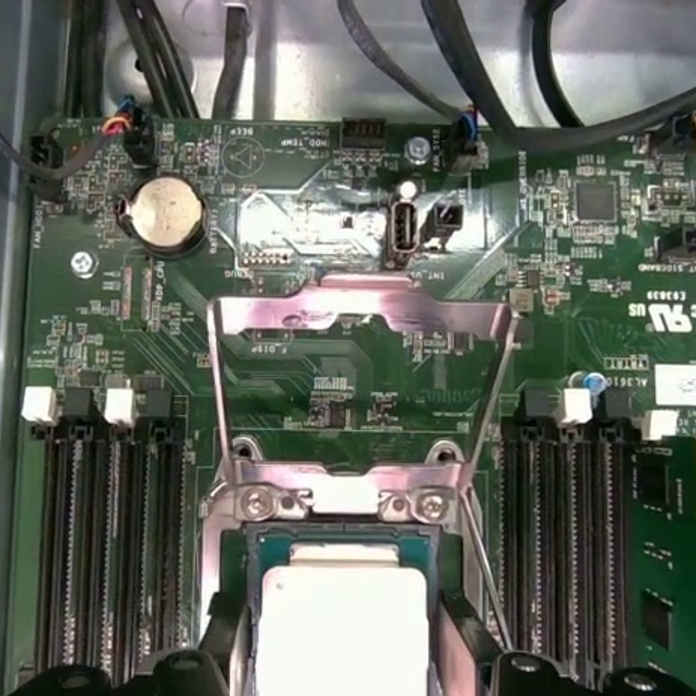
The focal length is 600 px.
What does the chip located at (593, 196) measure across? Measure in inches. 0.4 in
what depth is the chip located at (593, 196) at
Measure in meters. 0.171 m
